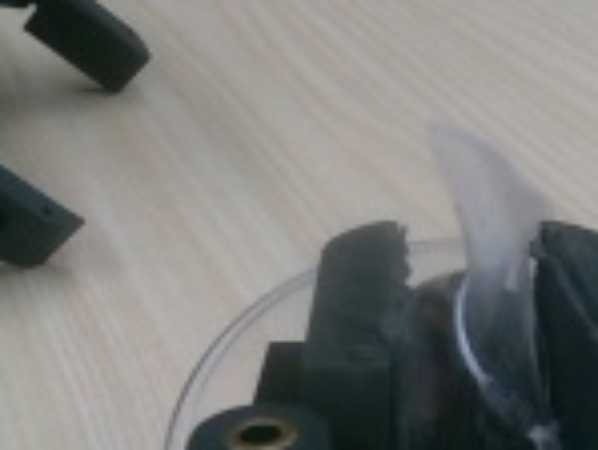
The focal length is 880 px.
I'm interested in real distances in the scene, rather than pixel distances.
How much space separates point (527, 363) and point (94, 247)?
0.645ft

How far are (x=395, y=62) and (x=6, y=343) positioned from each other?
0.590 ft

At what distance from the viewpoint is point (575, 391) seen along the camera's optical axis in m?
0.081

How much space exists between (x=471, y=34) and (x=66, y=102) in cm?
16.1

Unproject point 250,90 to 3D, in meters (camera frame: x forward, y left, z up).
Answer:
(0.328, 0.017, 0.050)

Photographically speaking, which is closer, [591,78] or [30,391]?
[30,391]

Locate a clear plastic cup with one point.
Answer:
(230,343)

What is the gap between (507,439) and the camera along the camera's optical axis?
0.280ft

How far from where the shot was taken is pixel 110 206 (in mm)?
281

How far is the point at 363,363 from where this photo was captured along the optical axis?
0.250 ft

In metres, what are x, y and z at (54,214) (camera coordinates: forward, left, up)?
(0.246, 0.066, 0.003)

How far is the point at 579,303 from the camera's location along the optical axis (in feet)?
0.273

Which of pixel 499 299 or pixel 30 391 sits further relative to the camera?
pixel 30 391

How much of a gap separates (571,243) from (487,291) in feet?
0.038

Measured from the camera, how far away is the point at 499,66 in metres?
0.336

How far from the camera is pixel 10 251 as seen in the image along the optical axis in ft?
0.821

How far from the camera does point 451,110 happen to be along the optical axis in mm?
314

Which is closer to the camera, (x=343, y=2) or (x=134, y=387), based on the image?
(x=134, y=387)
